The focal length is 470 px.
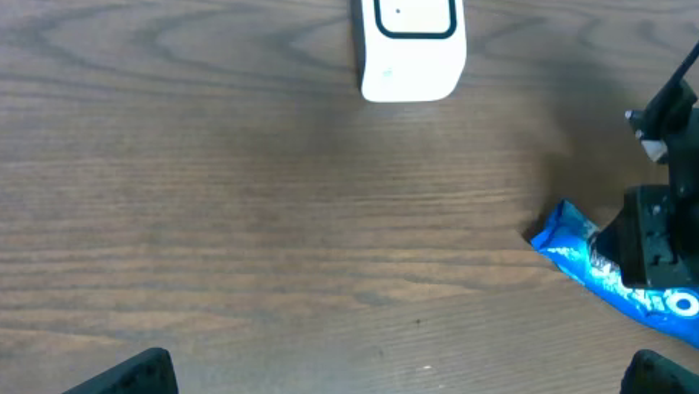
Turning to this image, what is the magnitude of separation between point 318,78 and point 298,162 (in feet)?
0.28

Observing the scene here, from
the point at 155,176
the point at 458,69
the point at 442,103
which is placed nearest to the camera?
the point at 155,176

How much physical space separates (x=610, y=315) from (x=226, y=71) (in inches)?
15.86

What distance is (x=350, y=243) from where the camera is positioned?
38.6 centimetres

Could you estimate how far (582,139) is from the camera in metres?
0.46

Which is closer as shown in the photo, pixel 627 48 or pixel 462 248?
pixel 462 248

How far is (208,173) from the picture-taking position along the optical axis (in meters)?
0.39

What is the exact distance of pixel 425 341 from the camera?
1.200 ft

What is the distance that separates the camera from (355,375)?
1.149 ft

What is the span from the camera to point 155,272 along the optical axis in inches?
14.07

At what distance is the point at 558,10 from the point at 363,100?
26.5 cm

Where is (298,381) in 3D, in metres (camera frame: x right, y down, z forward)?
(-0.037, 0.135, 0.344)

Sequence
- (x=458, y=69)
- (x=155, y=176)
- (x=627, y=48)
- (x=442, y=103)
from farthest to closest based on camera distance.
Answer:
(x=627, y=48) → (x=442, y=103) → (x=458, y=69) → (x=155, y=176)

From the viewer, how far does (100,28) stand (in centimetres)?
42.0

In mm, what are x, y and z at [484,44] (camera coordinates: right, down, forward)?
(141, -159, 479)

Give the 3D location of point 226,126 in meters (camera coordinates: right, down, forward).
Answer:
(-0.102, -0.059, 0.406)

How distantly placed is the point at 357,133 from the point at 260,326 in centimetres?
18.2

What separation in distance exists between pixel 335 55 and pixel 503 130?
0.17 metres

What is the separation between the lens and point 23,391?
321mm

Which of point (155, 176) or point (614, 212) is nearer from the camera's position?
point (155, 176)

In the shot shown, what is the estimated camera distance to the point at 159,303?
1.150 ft

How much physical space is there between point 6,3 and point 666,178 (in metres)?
0.62
